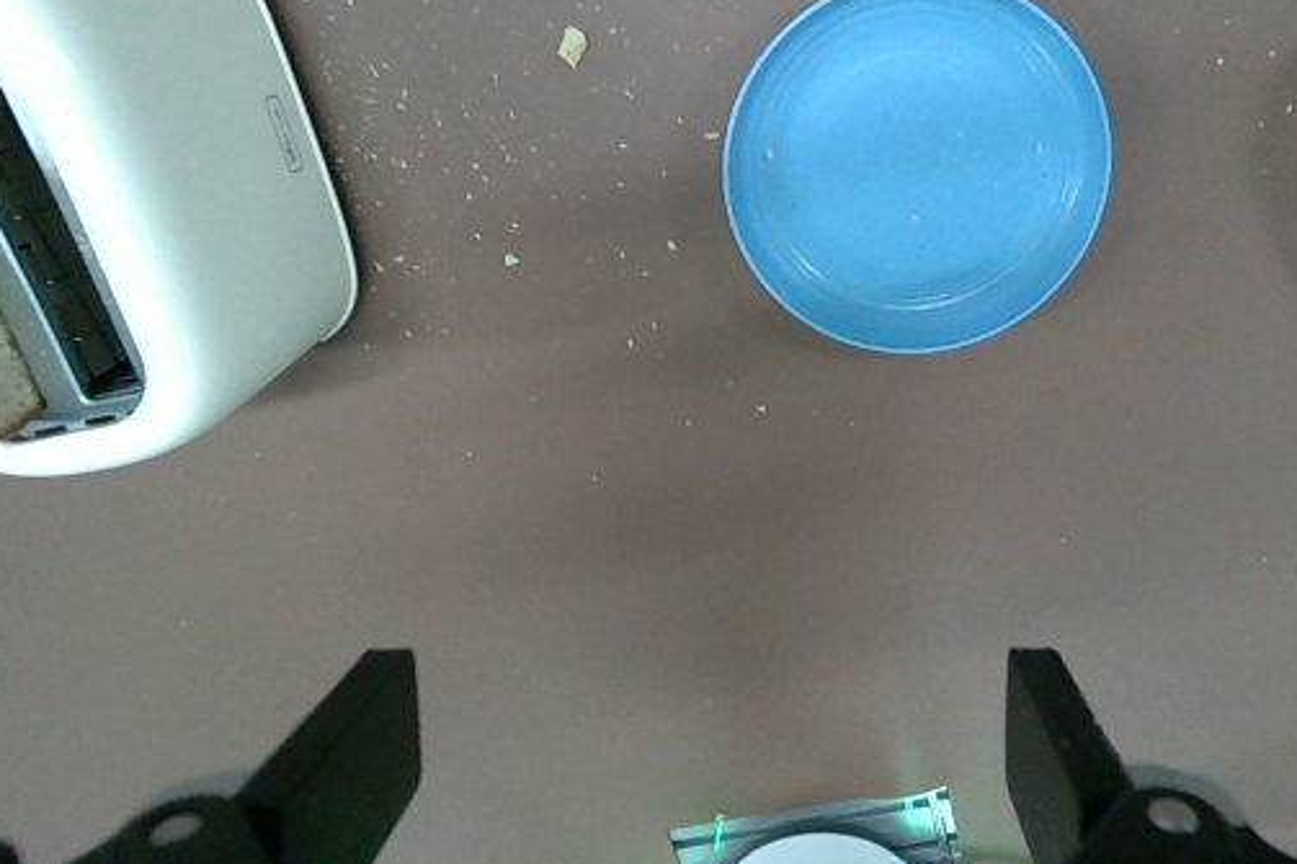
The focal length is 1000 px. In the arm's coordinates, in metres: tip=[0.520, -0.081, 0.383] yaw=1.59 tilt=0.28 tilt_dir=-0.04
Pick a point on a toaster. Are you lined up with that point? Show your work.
Toaster: pixel (140, 176)
Going straight down, the gripper lands at: (770, 149)
Error right in the picture ≈ -0.238 m
Error up in the picture ≈ 0.027 m (measured parallel to the ground, though from here the point appears below the landing spot)
Picture right, in the arm's axes = (cos(yaw), sin(yaw)) = (cos(1.59), sin(1.59)) = (-0.019, 1.000)
Picture up, in the arm's axes = (-sin(yaw), cos(yaw)) = (-1.000, -0.019)
Move = error right · picture right + error up · picture up = -0.238 · (-0.019, 1.000) + 0.027 · (-1.000, -0.019) = (-0.022, -0.239) m
Target = tip + move = (0.520, -0.081) + (-0.022, -0.239) = (0.498, -0.320) m
Distance to move = √((-0.022)² + (-0.239)²) = 0.240 m
Lined up (within 0.02 m)? 0.240 ≥ 0.02, so no
